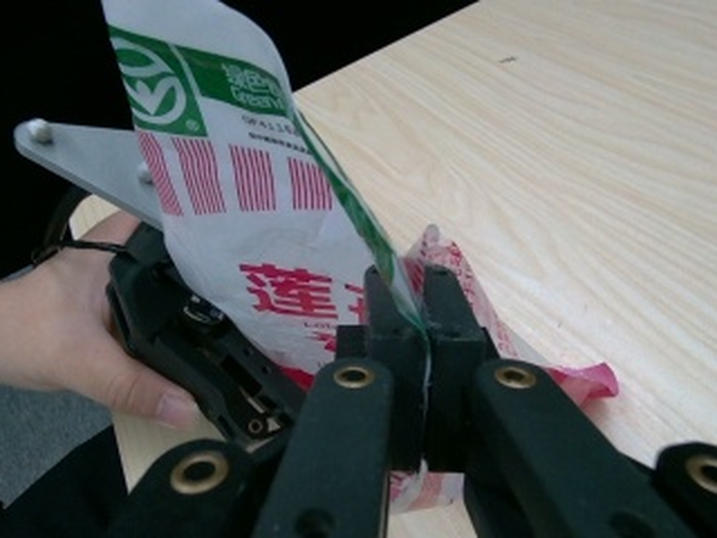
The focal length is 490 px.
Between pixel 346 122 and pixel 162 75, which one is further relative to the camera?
pixel 346 122

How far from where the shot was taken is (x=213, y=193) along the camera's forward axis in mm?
103

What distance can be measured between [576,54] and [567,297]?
245mm

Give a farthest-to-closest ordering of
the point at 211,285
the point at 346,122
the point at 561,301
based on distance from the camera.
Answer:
the point at 346,122
the point at 561,301
the point at 211,285

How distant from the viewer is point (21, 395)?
1114 mm

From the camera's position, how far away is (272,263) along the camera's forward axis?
0.387ft

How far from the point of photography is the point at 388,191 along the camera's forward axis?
33.6cm

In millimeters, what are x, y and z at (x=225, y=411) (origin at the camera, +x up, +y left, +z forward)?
(-55, 51, 187)

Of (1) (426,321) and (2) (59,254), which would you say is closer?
(1) (426,321)

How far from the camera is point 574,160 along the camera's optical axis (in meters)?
0.32

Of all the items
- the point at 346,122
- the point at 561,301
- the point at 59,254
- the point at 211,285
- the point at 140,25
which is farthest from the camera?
the point at 346,122

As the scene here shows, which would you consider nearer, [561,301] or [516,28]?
[561,301]

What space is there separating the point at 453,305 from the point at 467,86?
0.35 m

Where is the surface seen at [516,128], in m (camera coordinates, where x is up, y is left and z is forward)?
(0.101, -0.114, 0.351)

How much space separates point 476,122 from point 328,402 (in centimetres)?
33.8

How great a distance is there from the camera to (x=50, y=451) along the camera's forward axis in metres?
1.00

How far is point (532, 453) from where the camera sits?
0.06 m

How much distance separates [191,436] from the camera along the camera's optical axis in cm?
25.2

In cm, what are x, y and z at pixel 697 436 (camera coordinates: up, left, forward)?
(-7.0, -14.1, 20.0)

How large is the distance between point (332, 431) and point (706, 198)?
30.2 cm

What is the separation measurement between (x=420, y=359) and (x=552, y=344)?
18.2cm

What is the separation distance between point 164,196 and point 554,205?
24.7 cm

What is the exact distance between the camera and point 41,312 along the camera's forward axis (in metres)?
0.21
